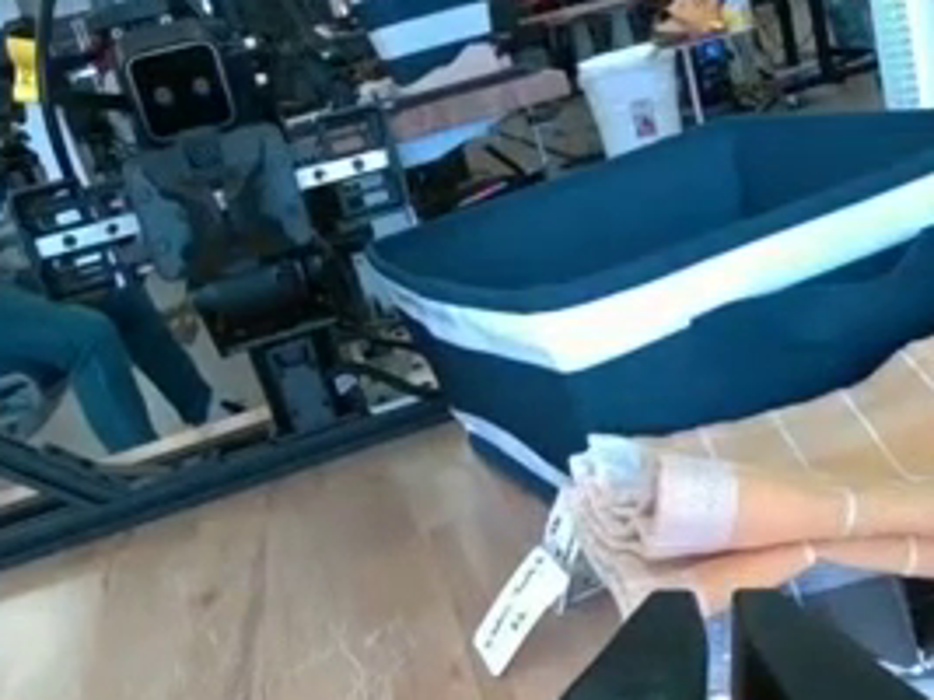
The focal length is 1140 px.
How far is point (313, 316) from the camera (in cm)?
72.4
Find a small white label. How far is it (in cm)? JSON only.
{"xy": [536, 582], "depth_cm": 48.5}
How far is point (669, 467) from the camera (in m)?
0.314
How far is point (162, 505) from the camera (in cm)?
74.9
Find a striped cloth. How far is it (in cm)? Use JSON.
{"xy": [918, 498], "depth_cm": 31.9}
